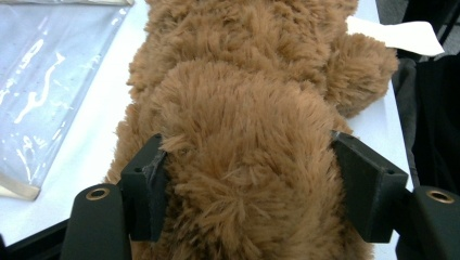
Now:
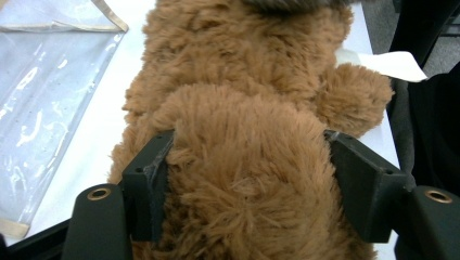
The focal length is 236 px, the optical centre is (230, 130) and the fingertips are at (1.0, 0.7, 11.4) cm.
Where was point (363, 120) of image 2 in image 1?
[372, 92]
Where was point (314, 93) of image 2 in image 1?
[323, 62]
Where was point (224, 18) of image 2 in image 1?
out of view
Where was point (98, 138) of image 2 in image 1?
[104, 108]
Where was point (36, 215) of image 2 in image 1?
[46, 179]
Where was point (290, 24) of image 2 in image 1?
out of view
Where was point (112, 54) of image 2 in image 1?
[118, 27]
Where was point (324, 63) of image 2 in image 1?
[335, 30]
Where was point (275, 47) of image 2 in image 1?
[281, 12]
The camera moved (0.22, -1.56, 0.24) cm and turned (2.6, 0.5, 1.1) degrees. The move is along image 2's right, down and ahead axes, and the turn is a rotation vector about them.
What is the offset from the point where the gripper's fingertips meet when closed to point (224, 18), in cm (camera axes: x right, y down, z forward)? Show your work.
Match in image 1: out of view, so can't triangulate
Depth by eye ≈ 12.0 cm
Right of the camera = (x - centre x) × depth / focal length = (224 - 230) × 12.0 / 236 = -0.3 cm
Down from the camera = (y - centre y) × depth / focal length = (18 - 130) × 12.0 / 236 = -5.7 cm
From the fingertips = (right, down, depth) - fingertips = (-0.3, -5.7, 12.0) - (1.0, 0.7, 11.4) = (-1.3, -6.4, 0.6) cm
Between the fingers? no
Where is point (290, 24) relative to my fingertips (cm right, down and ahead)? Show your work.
Match in image 1: out of view, so can't triangulate
Depth by eye ≈ 12.5 cm
Right of the camera = (x - centre x) × depth / focal length = (290 - 230) × 12.5 / 236 = 3.2 cm
Down from the camera = (y - centre y) × depth / focal length = (24 - 130) × 12.5 / 236 = -5.6 cm
From the fingertips = (right, down, depth) - fingertips = (3.2, -5.6, 12.5) - (1.0, 0.7, 11.4) = (2.2, -6.3, 1.1) cm
Between the fingers? no
